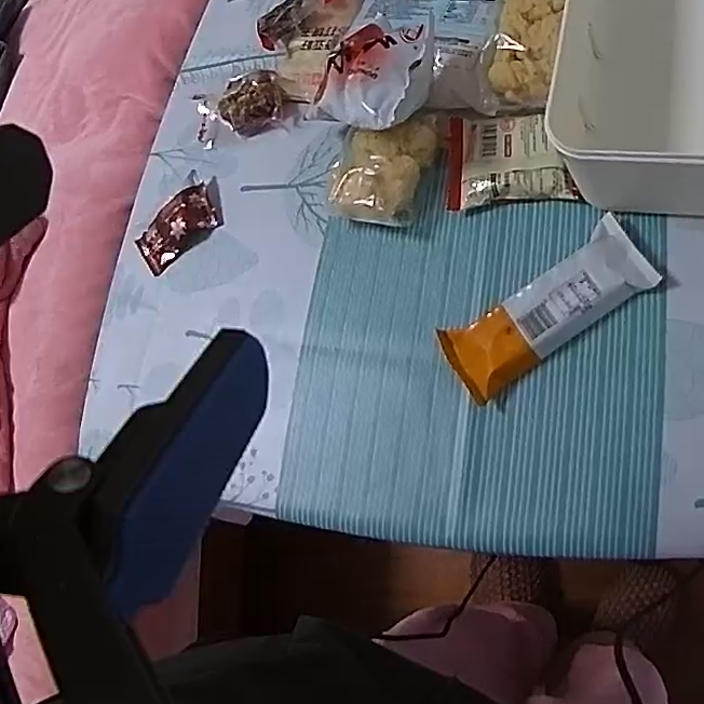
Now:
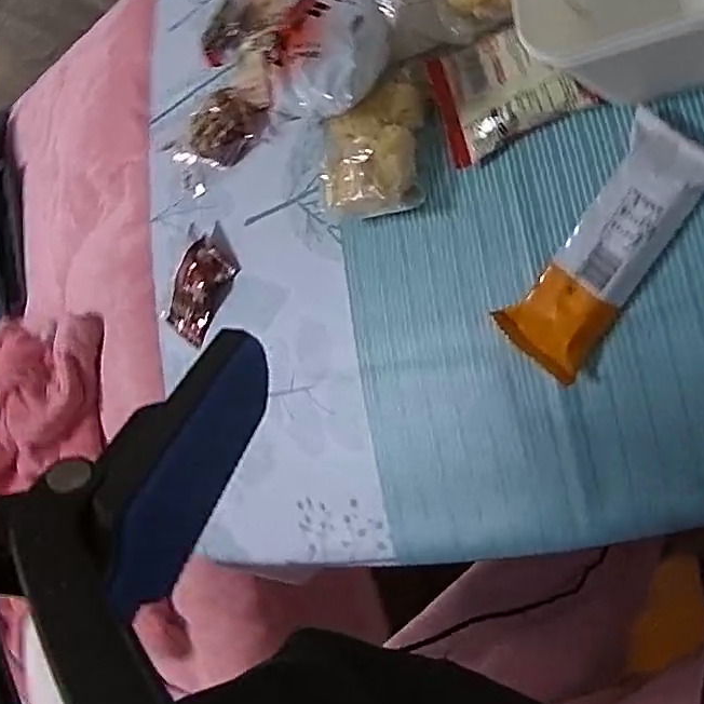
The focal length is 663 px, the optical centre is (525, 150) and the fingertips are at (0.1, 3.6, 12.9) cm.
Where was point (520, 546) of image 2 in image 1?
[392, 531]
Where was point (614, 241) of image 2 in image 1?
[555, 305]
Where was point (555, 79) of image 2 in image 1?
[551, 168]
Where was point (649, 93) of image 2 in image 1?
[619, 205]
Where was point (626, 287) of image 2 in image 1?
[552, 345]
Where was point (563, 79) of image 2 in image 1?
[557, 170]
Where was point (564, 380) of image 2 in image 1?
[477, 401]
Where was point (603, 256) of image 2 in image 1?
[543, 314]
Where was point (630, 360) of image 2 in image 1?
[535, 403]
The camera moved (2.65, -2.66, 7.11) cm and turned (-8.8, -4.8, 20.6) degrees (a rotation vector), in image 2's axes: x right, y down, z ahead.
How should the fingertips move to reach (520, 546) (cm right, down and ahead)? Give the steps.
Match in image 1: (392, 531)
Lens distortion: significant, but it mostly cancels in the depth
Corrected for the turn = (392, 531) rotated by (8.8, 4.8, -20.6) degrees = (569, 417)
Disparity in y = 417 - 546 = -129 px
Pixels from centre = 417 - 150 = 267 px
Depth = (focal length * move down - pixels from centre * move ahead) / disparity = (663 * (-2.66) - 267 * 7.11) / (-129) = (-1763.58 - 1898.37) / (-129) = -3661.95 / (-129) = 28.4 cm
Right of the camera: about -0.2 cm
Down from the camera: about 19.5 cm
Offset = (right, down, depth) - fingertips = (-0.2, 19.5, 28.4) - (0.1, 3.6, 12.9) = (-0.3, 15.9, 15.5) cm
Between the fingers? no
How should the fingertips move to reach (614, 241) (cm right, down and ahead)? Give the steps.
Match in image 1: (555, 305)
Lens distortion: small
Corrected for the turn = (555, 305) rotated by (8.8, 4.8, -20.6) degrees = (643, 174)
Disparity in y = 174 - 241 = -67 px
Pixels from centre = 174 - 150 = 24 px
Depth = (focal length * move down - pixels from centre * move ahead) / disparity = (663 * (-2.66) - 24 * 7.11) / (-67) = (-1763.58 - 170.64) / (-67) = -1934.22 / (-67) = 28.9 cm
Right of the camera = (x - centre x) * depth / focal length = (614 - 525) * 28.9 / 663 = 3.9 cm
Down from the camera = (y - centre y) * depth / focal length = (241 - 150) * 28.9 / 663 = 4.0 cm
Offset = (right, down, depth) - fingertips = (3.9, 4.0, 28.9) - (0.1, 3.6, 12.9) = (3.8, 0.4, 16.0) cm
Between the fingers? no
